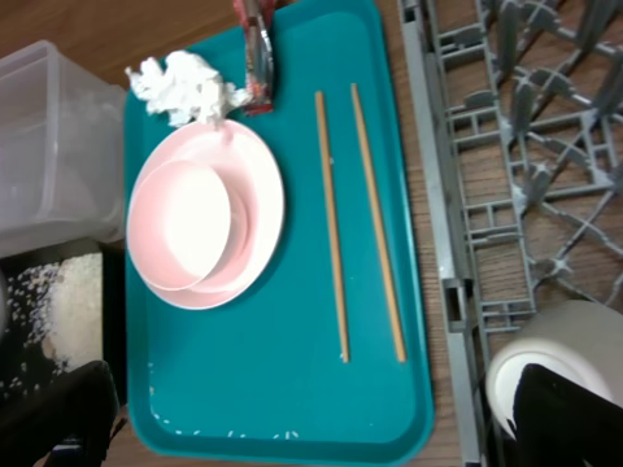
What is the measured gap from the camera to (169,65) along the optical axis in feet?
1.443

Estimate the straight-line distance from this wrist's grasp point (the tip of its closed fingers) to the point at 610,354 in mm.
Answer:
179

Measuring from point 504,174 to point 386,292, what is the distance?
128 millimetres

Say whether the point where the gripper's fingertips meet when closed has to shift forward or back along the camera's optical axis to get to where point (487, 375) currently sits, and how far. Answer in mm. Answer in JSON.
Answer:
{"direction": "forward", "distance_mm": 125}

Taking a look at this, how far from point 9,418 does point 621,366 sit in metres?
0.239

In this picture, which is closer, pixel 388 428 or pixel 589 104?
pixel 589 104

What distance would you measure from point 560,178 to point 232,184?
27.6cm

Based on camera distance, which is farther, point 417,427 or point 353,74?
point 353,74

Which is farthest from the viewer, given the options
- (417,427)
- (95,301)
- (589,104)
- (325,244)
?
(95,301)

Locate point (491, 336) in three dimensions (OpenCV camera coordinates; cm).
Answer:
(13.0, 7.5, 30.4)

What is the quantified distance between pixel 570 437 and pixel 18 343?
623mm

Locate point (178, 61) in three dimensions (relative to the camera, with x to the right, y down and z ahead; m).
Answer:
(-0.137, -0.177, 0.430)

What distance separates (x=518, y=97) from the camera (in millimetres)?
242

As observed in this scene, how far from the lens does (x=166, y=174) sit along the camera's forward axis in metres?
0.396

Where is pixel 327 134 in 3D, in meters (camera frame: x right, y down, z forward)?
(0.015, -0.090, 0.381)

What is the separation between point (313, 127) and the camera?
38.9 cm

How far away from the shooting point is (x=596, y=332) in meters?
0.213

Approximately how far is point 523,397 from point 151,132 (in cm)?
47.0

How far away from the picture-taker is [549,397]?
8.2cm

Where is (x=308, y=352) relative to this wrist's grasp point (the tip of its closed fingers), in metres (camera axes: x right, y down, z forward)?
(-0.003, 0.069, 0.271)

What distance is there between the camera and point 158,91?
447mm

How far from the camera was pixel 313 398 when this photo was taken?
0.359m

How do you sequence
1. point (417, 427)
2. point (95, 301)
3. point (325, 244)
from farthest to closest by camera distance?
point (95, 301)
point (325, 244)
point (417, 427)

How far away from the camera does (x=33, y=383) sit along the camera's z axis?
1.666 feet

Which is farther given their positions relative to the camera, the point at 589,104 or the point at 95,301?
the point at 95,301

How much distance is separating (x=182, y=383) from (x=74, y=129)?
0.274 meters

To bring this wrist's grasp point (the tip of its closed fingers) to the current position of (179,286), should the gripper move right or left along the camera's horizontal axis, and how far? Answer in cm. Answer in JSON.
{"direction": "left", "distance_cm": 12.6}
